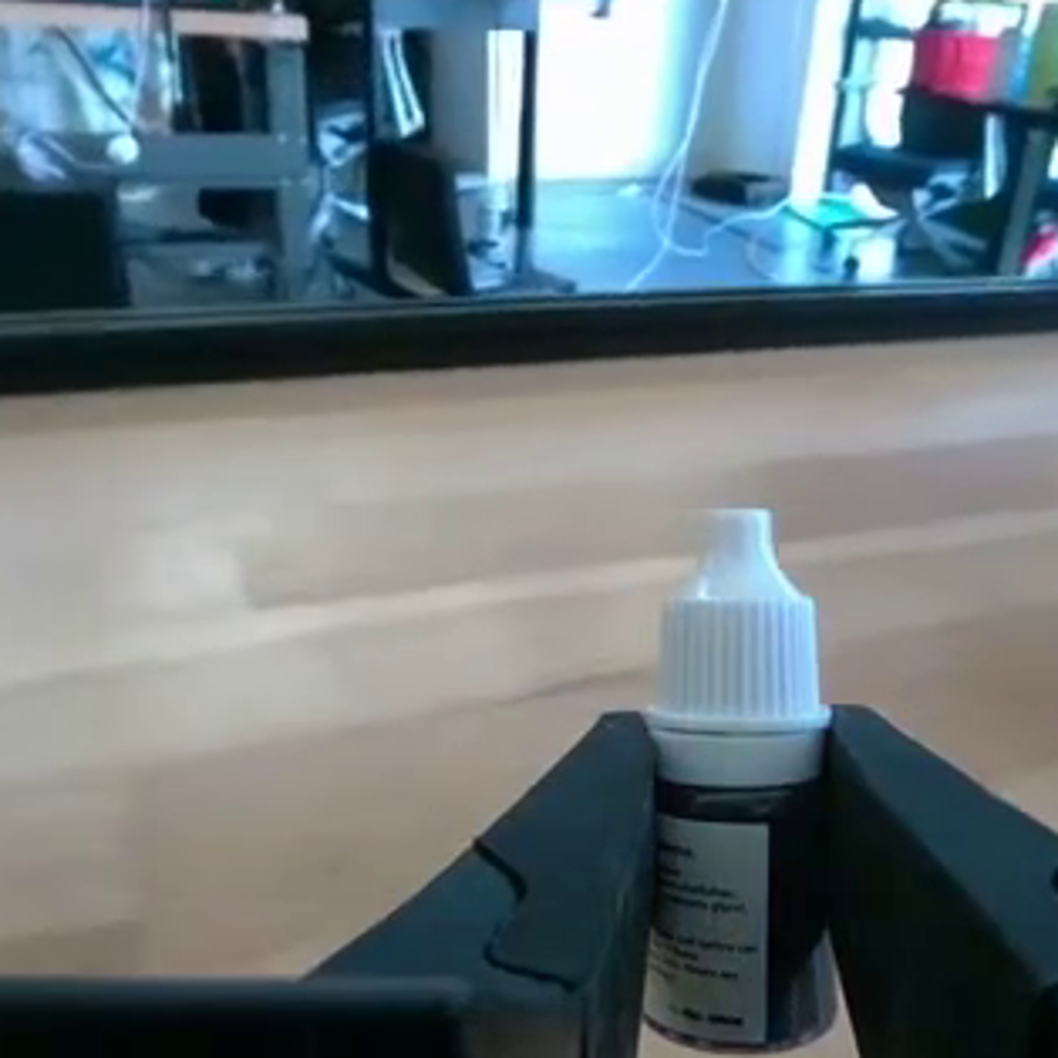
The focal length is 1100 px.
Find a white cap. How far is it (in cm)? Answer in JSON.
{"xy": [736, 645], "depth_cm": 9.3}
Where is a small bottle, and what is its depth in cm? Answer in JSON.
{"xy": [742, 982], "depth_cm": 8.9}
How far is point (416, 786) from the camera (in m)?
0.168
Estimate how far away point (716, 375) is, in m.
0.358
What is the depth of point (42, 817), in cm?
15.5
